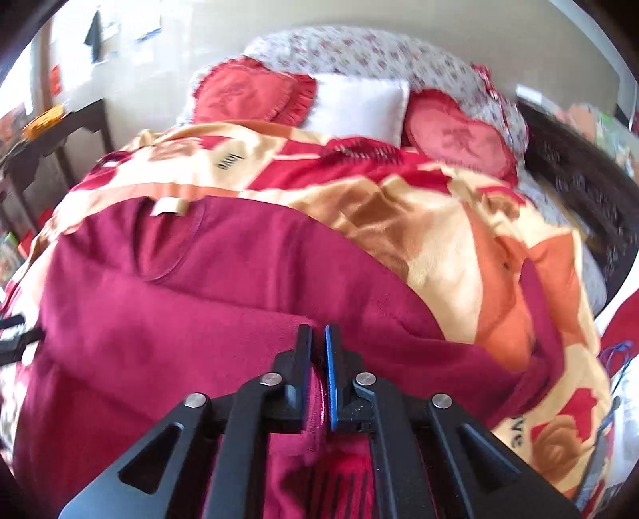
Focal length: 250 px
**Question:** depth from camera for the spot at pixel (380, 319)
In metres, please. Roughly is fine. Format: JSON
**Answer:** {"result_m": 0.17}

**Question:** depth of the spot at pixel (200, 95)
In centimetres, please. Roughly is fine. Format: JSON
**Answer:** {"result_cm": 62}

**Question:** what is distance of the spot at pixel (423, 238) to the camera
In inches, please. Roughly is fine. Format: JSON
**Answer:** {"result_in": 9}

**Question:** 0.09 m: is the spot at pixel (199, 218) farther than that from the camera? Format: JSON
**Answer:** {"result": true}

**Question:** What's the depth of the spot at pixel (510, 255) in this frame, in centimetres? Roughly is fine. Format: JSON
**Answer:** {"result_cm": 30}

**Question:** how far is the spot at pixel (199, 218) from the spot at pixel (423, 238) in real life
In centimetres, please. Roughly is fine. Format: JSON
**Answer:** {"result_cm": 22}

